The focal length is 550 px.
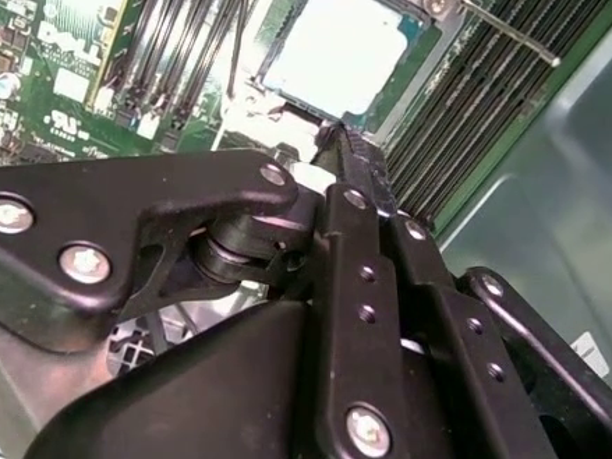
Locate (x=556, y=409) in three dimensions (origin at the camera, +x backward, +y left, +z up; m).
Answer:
(-0.105, -0.047, -0.034)

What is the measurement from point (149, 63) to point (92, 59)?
26 mm

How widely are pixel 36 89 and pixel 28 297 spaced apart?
0.204 metres

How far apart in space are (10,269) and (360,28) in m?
0.178

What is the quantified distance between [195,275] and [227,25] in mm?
141

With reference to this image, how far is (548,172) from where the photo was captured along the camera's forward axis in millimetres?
225

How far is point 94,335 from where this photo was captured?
0.240 feet

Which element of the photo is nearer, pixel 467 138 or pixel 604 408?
pixel 604 408

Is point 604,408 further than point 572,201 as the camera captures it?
No

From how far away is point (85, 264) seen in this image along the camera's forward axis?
0.239 feet

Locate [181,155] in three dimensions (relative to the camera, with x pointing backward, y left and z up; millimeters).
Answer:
(-106, 24, 14)

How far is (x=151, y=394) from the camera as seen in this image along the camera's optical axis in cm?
6.5

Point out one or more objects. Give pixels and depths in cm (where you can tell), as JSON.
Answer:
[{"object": "green motherboard", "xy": [73, 4], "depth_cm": 21.7}, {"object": "cpu", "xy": [343, 48], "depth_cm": 21.7}, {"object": "thin wire lever", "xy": [505, 27]}]

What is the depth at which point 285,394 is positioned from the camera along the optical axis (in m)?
0.075

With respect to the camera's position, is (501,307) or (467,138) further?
(467,138)

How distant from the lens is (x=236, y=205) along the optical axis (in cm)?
10.6

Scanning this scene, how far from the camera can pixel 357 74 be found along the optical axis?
0.224 m

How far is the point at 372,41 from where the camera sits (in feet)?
0.708
